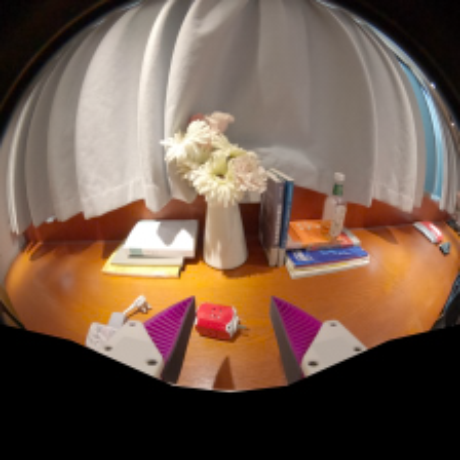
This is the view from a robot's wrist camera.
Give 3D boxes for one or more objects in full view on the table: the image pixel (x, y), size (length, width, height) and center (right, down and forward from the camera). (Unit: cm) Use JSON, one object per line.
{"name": "red cylindrical object", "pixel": [214, 321], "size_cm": [7.4, 5.0, 5.5], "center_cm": [-2.1, 17.8, 30.4]}

